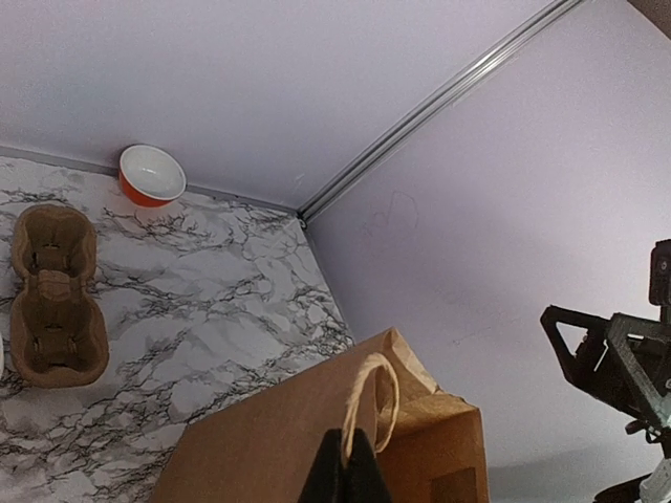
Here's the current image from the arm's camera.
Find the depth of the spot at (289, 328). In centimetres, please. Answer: The spot at (289, 328) appears at a camera distance of 61.1 cm.
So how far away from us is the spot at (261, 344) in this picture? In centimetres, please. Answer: The distance from the camera to the spot at (261, 344) is 54.3 cm.
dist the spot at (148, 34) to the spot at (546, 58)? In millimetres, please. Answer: The vector from the spot at (148, 34) to the spot at (546, 58) has a length of 734 mm.
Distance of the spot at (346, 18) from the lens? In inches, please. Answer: The camera sees the spot at (346, 18) at a depth of 18.5 in.
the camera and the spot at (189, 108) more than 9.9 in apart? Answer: yes
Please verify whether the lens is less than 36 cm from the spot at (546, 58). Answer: no
